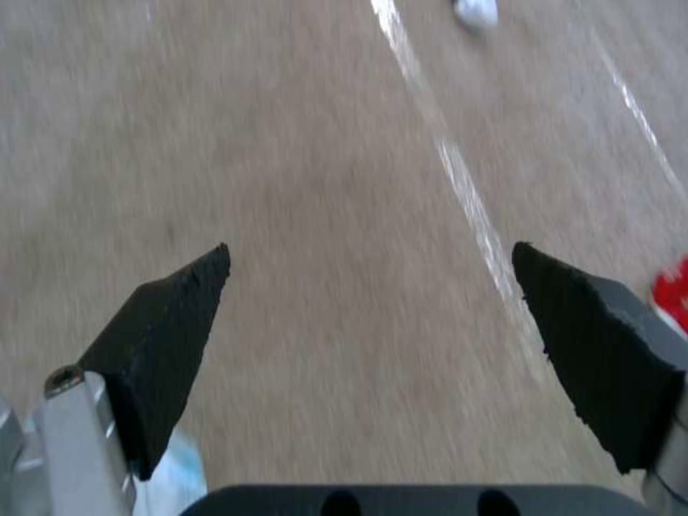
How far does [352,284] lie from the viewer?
0.357 metres

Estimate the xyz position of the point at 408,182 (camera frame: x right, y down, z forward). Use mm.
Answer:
(78, -68, 425)

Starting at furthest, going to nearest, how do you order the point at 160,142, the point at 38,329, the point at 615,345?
the point at 160,142, the point at 38,329, the point at 615,345

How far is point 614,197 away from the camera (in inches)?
23.69

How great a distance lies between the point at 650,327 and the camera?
0.257ft

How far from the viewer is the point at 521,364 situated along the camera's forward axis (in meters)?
0.415

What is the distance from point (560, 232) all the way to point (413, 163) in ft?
0.825

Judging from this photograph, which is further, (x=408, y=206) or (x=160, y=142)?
(x=408, y=206)

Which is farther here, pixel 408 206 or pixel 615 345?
pixel 408 206

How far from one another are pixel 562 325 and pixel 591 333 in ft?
0.035

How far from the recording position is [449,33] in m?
0.543

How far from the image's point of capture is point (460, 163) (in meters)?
0.470

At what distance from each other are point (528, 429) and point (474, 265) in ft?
0.496

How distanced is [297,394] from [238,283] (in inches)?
3.56

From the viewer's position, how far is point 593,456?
418mm

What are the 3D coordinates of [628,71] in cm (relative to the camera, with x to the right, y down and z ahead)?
(61.7, -30.2, 76.1)

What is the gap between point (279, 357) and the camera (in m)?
0.309

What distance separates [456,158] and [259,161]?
10.41 inches

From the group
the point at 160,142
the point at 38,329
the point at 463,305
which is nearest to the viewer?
the point at 38,329

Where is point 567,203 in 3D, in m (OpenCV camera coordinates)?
(0.345, -0.061, 0.541)

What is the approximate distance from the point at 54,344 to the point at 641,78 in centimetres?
107.6

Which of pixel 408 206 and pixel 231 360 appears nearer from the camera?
pixel 231 360

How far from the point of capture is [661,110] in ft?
2.538
